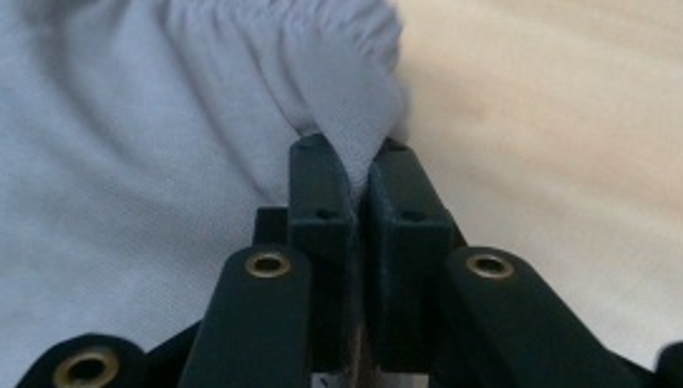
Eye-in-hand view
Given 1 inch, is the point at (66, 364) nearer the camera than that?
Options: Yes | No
No

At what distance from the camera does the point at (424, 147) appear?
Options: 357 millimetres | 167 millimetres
167 millimetres

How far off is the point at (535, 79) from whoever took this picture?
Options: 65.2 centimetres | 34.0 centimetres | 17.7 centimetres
17.7 centimetres

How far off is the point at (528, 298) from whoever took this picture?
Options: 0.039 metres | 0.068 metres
0.068 metres

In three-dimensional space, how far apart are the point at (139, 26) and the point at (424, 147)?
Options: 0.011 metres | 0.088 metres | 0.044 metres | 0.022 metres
0.088 metres

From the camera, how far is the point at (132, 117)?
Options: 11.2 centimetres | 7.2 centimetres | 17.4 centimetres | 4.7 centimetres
11.2 centimetres

